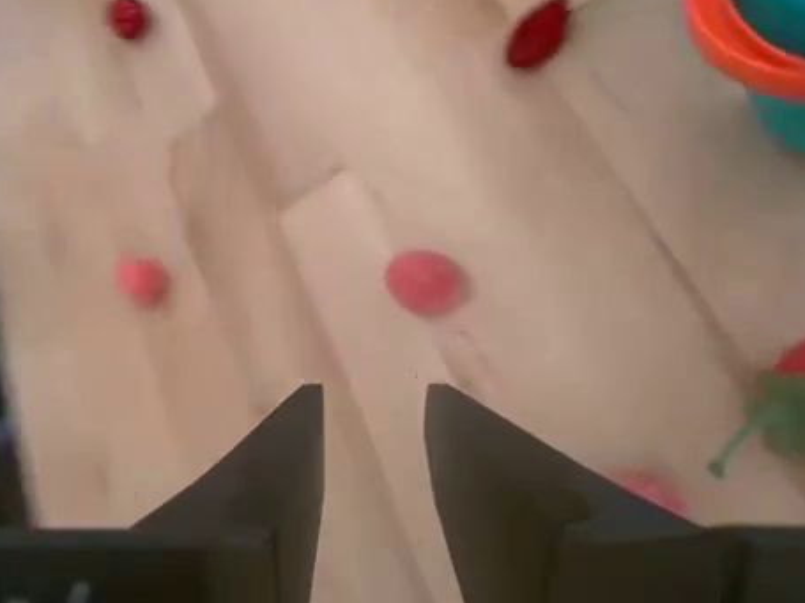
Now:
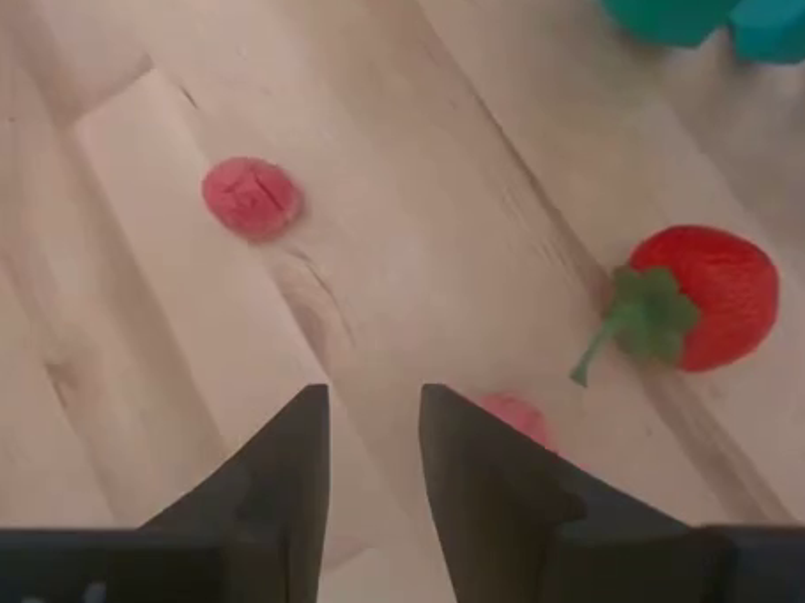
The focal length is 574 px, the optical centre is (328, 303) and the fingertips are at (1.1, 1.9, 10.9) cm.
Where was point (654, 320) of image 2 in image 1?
[800, 422]
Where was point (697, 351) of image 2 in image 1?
out of view
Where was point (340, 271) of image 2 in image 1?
[499, 349]
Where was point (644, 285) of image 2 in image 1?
[789, 387]
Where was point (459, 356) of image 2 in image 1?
[601, 432]
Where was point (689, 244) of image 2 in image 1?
out of view
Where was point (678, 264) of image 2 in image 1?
out of view
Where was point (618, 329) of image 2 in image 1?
[763, 427]
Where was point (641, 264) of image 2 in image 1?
[788, 367]
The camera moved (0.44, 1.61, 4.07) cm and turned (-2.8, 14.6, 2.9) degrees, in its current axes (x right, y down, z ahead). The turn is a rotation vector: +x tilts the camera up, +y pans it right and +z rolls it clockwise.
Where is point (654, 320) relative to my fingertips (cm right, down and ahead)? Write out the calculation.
In image 1: (800, 422)
Lens distortion: small
With the camera's turn undone = (800, 422) rotated by (2.8, -14.6, -2.9) degrees = (595, 361)
Disparity in x = 595 - 654 = -59 px
Pixels from centre = 595 - 328 = 267 px
Depth = (focal length * move right - pixels from centre * move ahead) / disparity = (574 * 0.44 - 267 * 4.07) / (-59) = (252.56 - 1086.69) / (-59) = -834.13 / (-59) = 14.1 cm
Right of the camera = (x - centre x) * depth / focal length = (654 - 328) * 14.1 / 574 = 8.0 cm
Down from the camera = (y - centre y) * depth / focal length = (320 - 303) * 14.1 / 574 = 0.4 cm
From the fingertips = (right, down, depth) - fingertips = (8.0, 0.4, 14.1) - (1.1, 1.9, 10.9) = (6.9, -1.5, 3.2) cm
Would the fingertips close on that exact spot? no
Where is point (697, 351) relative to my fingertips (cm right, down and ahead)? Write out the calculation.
In image 1: out of view, so can't triangulate
Depth by eye ≈ 14.5 cm
Right of the camera ≈ 9.5 cm
Down from the camera ≈ 1.2 cm
From the fingertips = (right, down, depth) - fingertips = (9.5, 1.2, 14.5) - (1.1, 1.9, 10.9) = (8.4, -0.7, 3.6) cm
Would the fingertips close on that exact spot? no
